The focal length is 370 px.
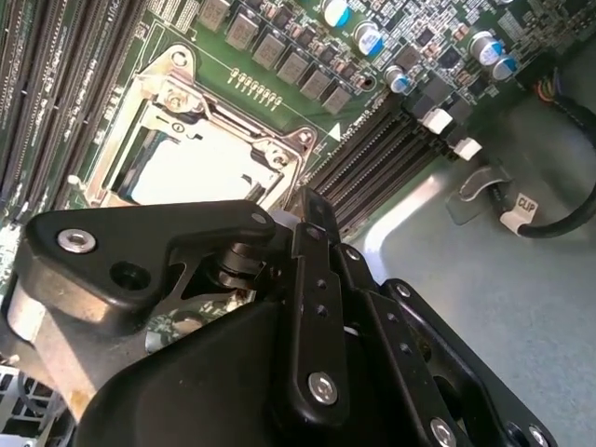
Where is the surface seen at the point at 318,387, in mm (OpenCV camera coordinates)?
(4, 28, 63)

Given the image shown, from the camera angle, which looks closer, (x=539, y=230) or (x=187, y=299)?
(x=187, y=299)

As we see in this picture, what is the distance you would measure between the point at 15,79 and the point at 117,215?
89 millimetres

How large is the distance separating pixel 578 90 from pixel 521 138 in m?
0.02

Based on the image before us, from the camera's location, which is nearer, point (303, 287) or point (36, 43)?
point (303, 287)

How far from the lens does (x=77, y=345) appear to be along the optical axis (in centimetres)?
6.3

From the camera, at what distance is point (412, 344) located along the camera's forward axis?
0.09 metres

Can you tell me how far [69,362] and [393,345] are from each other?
6.3 centimetres

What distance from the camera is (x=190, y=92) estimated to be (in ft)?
0.44

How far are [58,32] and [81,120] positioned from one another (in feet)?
0.11

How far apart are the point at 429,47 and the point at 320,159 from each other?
0.06 meters

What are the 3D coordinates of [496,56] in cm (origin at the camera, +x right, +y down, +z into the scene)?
(7.0, -5.8, 12.8)

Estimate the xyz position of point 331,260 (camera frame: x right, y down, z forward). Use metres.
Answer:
(0.011, 0.012, 0.121)

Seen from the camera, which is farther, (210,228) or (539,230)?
(539,230)

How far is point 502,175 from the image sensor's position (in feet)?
0.48

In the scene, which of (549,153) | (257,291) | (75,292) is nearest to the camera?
(75,292)

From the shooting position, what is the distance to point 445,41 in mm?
131

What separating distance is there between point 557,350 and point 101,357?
125mm

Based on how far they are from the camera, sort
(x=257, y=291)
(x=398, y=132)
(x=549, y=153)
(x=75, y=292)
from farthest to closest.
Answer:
(x=398, y=132), (x=549, y=153), (x=257, y=291), (x=75, y=292)

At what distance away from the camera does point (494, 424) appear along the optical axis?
79 millimetres

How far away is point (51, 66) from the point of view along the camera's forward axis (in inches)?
4.93

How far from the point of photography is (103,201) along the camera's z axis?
165 mm

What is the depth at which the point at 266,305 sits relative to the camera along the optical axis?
0.280ft
